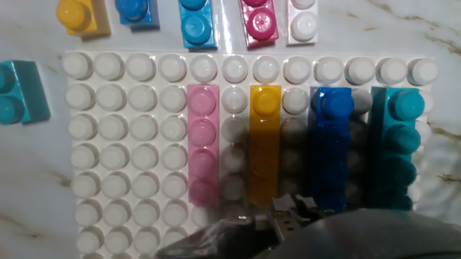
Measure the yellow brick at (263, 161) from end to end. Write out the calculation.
True size ≈ 12.7 cm
Edge pixels: (262, 207), (266, 86)
Apparent size = √((266 - 262)² + (207 - 86)²) = 121 px
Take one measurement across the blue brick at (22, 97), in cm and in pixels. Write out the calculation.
True size ≈ 6.3 cm
Edge pixels: (18, 61), (25, 122)
Apparent size = √((25 - 18)² + (122 - 61)²) = 61 px
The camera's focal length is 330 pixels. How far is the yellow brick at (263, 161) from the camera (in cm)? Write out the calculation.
Depth = focal length × true size / apparent size = 330 × 12.7 / 121 = 34.6 cm
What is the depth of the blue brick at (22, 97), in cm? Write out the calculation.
Depth = focal length × true size / apparent size = 330 × 6.3 / 61 = 34.1 cm
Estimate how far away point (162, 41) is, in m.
0.360
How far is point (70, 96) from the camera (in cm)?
32.8
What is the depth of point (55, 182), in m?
0.388
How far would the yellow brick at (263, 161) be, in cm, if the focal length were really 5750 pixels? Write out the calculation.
Depth = focal length × true size / apparent size = 5750 × 12.7 / 121 = 603.5 cm
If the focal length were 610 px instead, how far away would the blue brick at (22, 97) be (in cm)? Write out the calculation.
Depth = focal length × true size / apparent size = 610 × 6.3 / 61 = 63.0 cm
